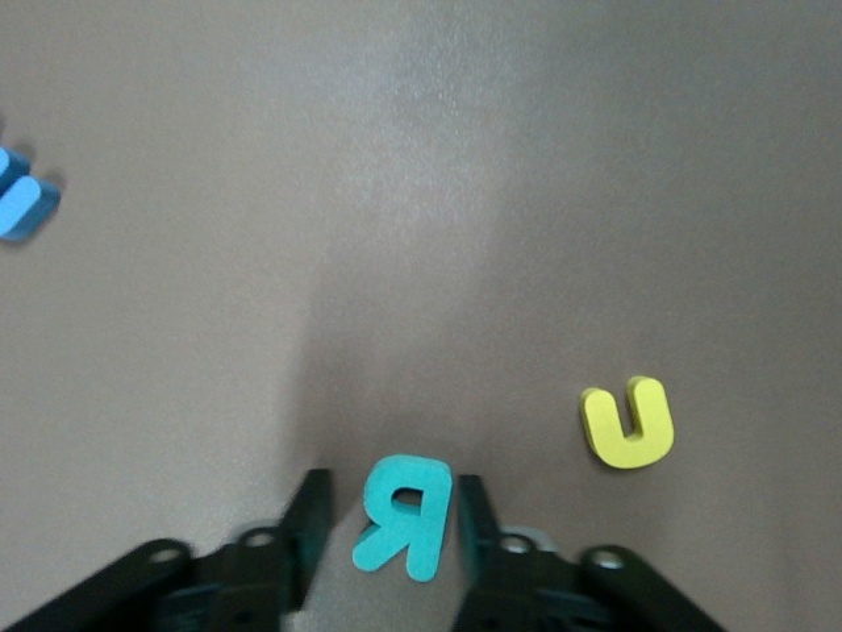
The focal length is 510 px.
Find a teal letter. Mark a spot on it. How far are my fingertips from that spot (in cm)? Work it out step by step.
Where the fingertips would meet: at (393, 514), depth ≈ 16.4 cm
Teal letter: at (404, 526), depth ≈ 14.9 cm
Ahead = object depth - fingertip depth = 14.9 - 16.4 = -1.5 cm
Right of the fingertips ≈ 0.4 cm
Down from the fingertips ≈ -0.3 cm
Straight-line distance = √(ahead² + right² + down²) = √((-1.5)² + 0.4² + (-0.3)²) = 1.6 cm
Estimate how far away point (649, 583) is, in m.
0.10
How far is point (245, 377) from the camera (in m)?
0.16
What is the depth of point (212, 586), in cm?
10.1
